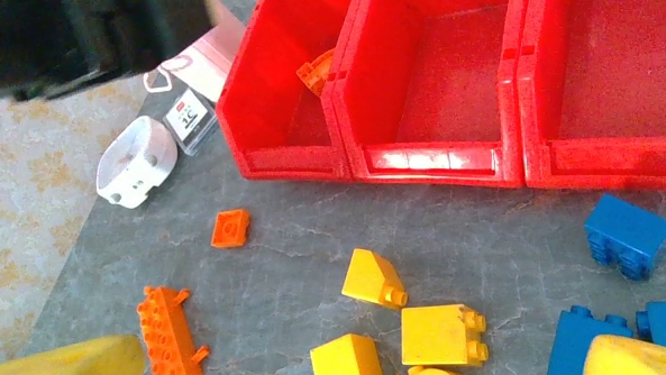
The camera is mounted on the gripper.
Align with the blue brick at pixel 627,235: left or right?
Right.

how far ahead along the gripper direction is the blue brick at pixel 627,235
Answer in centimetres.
11 cm.

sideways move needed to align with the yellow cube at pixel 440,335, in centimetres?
Right by 4 cm.

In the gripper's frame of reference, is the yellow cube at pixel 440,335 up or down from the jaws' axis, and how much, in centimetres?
Down by 11 cm.

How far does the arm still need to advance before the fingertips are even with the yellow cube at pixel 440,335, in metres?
0.12 m.

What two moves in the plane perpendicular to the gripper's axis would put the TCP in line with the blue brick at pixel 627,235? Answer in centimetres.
Right by 12 cm, down by 4 cm.

